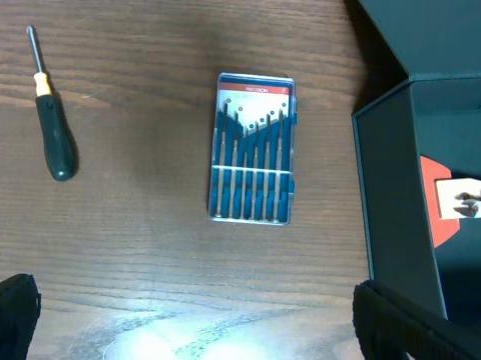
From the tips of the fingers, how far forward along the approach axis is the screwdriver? 19.1cm
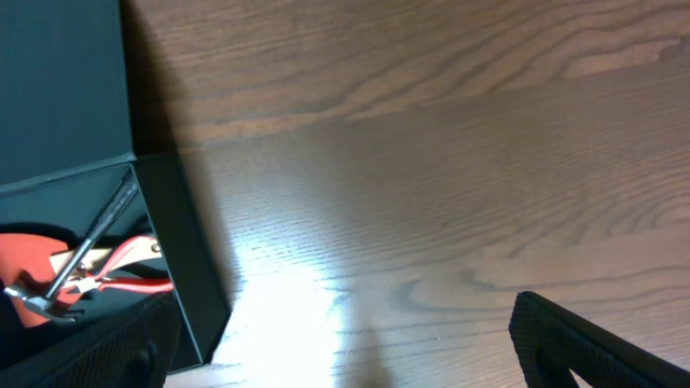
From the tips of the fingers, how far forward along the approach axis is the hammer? 18.2cm
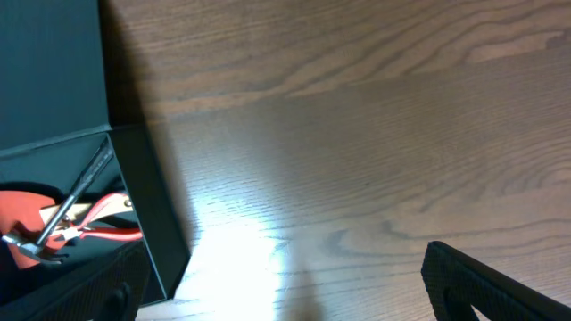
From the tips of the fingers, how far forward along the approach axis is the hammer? 18.3cm
